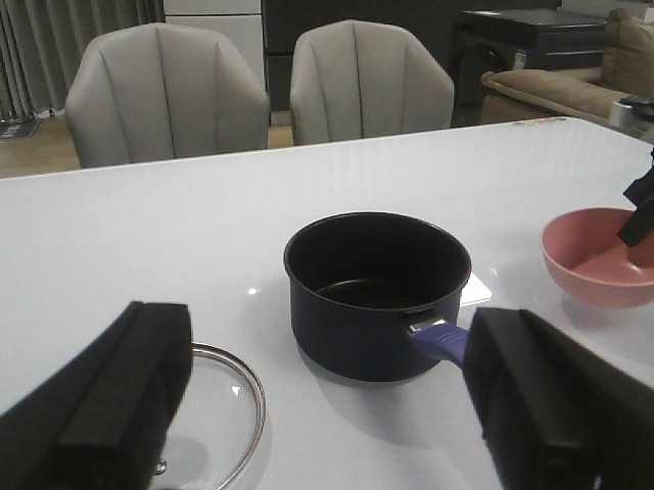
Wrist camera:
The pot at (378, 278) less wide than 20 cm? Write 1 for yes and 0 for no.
1

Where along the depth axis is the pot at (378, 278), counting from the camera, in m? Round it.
0.55

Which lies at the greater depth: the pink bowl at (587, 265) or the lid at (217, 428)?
pink bowl

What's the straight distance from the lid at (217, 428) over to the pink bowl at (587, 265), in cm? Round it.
43

